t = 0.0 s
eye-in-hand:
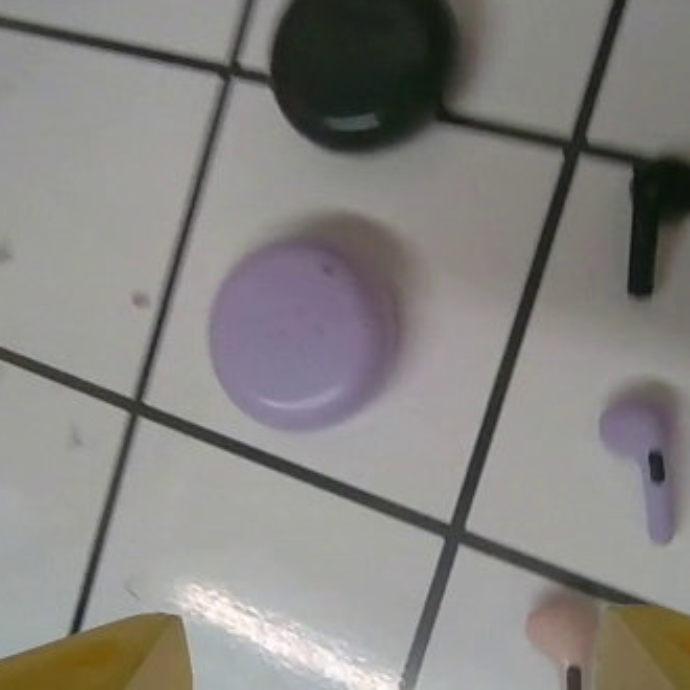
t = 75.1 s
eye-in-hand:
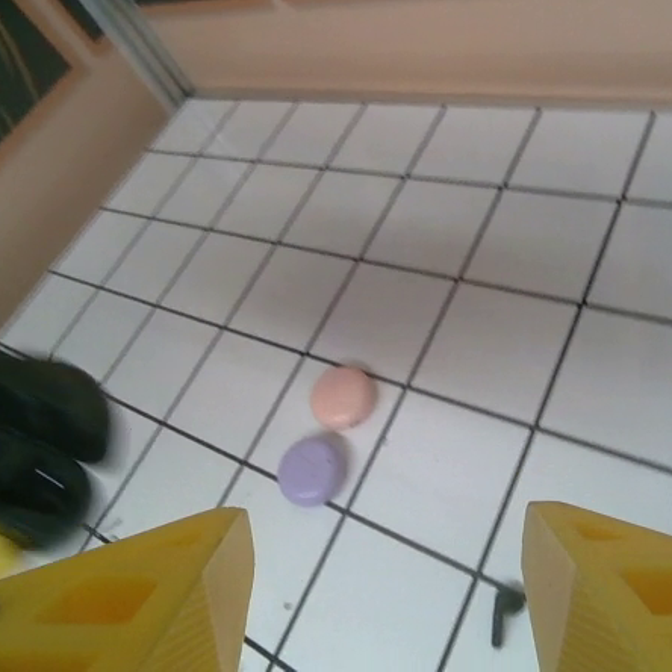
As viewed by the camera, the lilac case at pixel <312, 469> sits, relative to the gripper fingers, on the left.
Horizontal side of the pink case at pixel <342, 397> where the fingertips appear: right
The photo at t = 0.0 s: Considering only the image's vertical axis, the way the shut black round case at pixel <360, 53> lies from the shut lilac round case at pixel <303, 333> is up.
